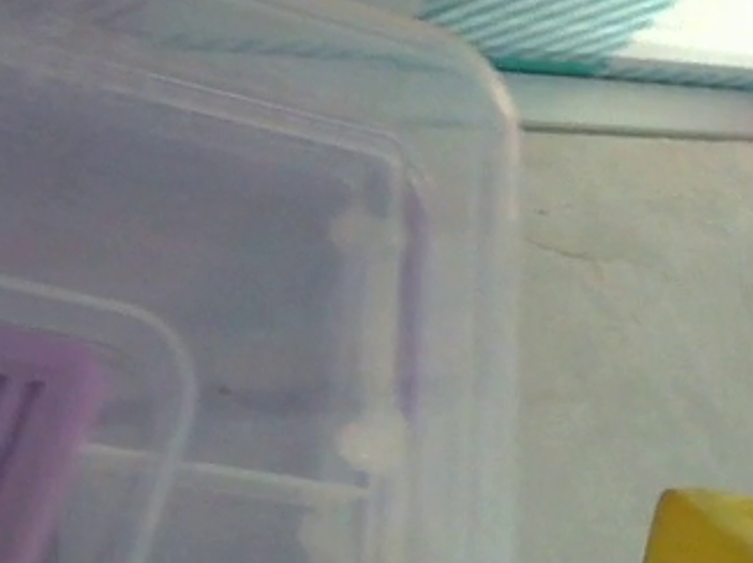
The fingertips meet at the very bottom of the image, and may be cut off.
**The purple handle at (x=17, y=393) is on the left or the right of the end effector?**
left

**Along the gripper's pointing direction, would the purple handle at (x=17, y=393) lie beyond a 0.4 in advance? Write 1 for yes and 0 for no.**
1

